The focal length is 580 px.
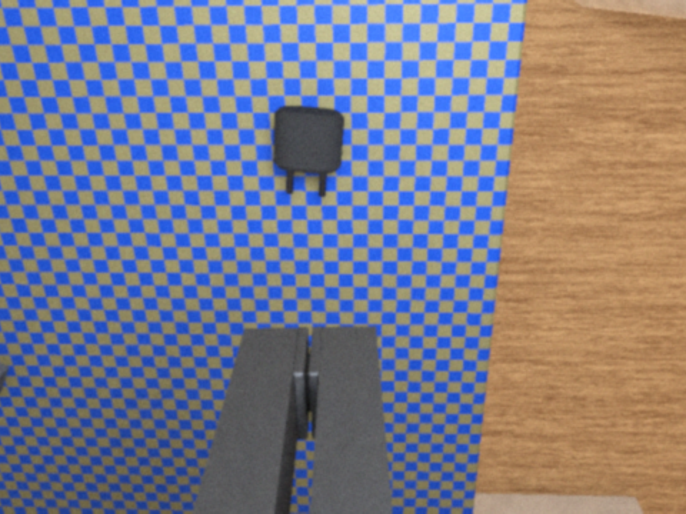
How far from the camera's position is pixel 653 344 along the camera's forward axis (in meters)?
1.471

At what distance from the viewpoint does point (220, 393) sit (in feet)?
1.384

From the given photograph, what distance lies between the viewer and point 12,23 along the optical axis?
1.053ft

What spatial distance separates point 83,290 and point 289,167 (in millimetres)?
175

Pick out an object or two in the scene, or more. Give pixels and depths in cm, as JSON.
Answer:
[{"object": "plug", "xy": [307, 142], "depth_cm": 31.3}]

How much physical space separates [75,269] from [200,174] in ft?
0.365

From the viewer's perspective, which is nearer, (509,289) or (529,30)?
(529,30)

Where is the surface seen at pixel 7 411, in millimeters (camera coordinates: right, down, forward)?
(-250, 116, 440)

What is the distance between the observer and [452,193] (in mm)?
348

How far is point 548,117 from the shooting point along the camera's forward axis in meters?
1.244

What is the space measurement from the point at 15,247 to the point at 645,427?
5.456ft

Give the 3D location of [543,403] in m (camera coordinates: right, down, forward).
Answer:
(0.545, 0.397, 1.567)

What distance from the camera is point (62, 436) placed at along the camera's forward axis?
0.447m

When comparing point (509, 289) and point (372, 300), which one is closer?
point (372, 300)

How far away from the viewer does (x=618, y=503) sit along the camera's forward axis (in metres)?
1.668

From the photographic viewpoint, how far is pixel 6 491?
47.6 cm

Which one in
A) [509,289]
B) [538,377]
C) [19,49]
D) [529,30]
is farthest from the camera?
[538,377]

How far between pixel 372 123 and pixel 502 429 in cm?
145.9
